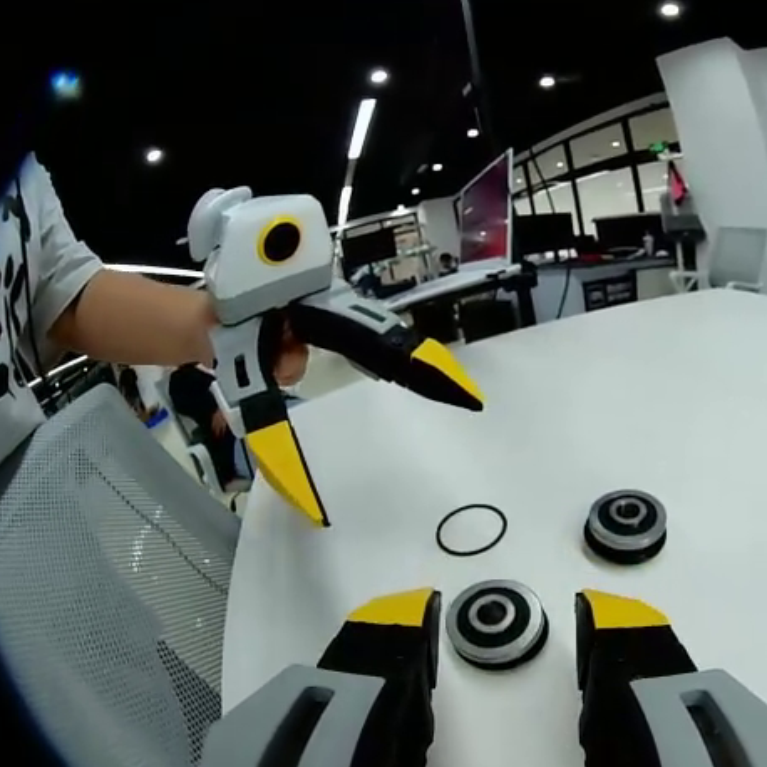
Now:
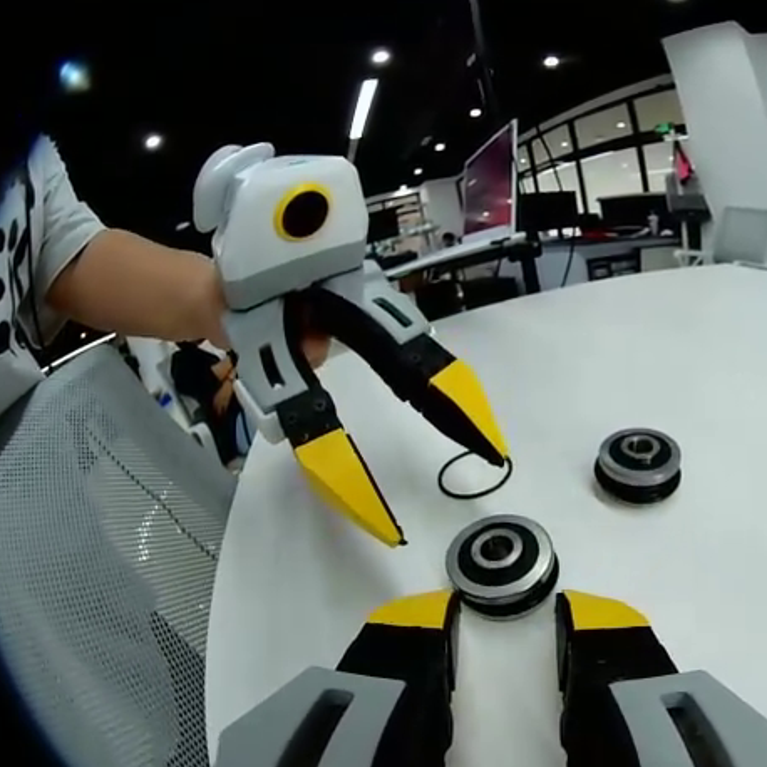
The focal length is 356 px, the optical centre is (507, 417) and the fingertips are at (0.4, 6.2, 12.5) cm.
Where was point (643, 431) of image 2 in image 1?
[631, 493]
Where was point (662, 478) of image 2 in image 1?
[648, 541]
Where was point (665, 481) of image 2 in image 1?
[652, 544]
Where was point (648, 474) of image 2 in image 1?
[636, 539]
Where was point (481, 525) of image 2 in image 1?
[477, 589]
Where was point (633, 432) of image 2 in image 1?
[622, 495]
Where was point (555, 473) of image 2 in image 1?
[547, 531]
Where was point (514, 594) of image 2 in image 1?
[507, 655]
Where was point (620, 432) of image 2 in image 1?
[609, 495]
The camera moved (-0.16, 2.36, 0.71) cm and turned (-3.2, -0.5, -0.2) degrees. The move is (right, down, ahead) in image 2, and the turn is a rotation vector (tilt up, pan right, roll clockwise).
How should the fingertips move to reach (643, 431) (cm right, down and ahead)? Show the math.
Match in image 1: (631, 493)
Lens distortion: too large to triangulate
Depth by eye ~ 17.8 cm
Right of the camera ~ 7.2 cm
Down from the camera ~ 0.7 cm
Offset = (right, down, depth) - fingertips = (7.2, 0.7, 17.8) - (0.4, 6.2, 12.5) = (6.8, -5.5, 5.3) cm
Would closing now pinch that exact spot? no
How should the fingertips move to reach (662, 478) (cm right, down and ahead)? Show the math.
Match in image 1: (648, 541)
Lens distortion: too large to triangulate
Depth by eye ~ 15.0 cm
Right of the camera ~ 7.1 cm
Down from the camera ~ 2.8 cm
Offset = (right, down, depth) - fingertips = (7.1, 2.8, 15.0) - (0.4, 6.2, 12.5) = (6.7, -3.4, 2.5) cm
Would closing now pinch that exact spot? no
